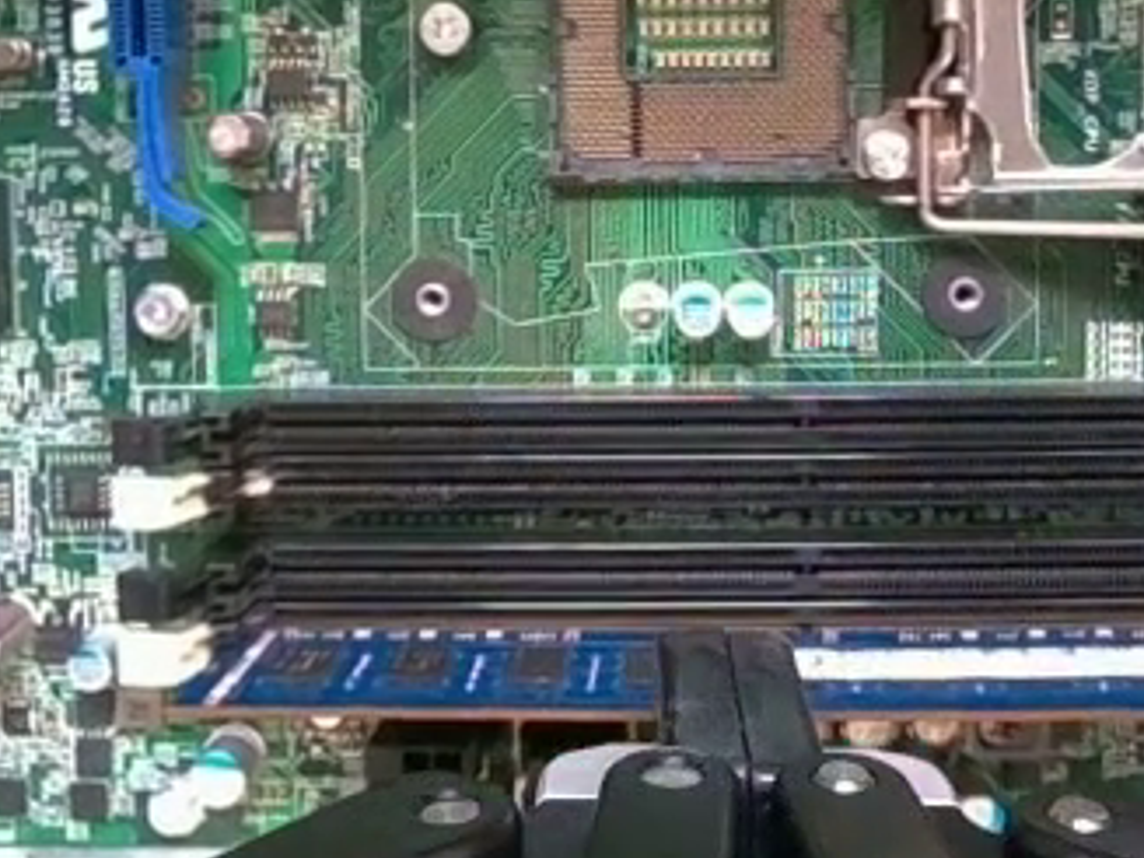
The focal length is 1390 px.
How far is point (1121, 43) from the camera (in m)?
0.194
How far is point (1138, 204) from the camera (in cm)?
19.3
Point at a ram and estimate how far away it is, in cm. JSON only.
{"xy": [421, 674], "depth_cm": 17.5}
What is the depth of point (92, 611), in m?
0.202
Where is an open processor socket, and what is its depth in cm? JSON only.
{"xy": [704, 29], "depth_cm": 19.4}
